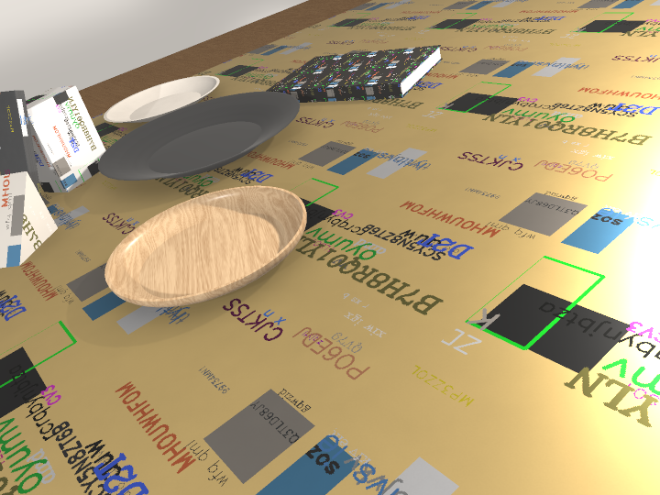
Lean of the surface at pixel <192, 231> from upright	89 deg
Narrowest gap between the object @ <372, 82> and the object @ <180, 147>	1.5 cm
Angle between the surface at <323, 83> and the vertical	88 deg
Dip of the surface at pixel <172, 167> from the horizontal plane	0 deg
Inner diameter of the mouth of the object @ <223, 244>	15.5 cm
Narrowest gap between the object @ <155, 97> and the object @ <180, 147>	3.1 cm
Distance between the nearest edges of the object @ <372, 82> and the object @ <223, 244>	23.6 cm
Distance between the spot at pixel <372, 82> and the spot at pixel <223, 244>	31.4 cm
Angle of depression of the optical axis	31 deg
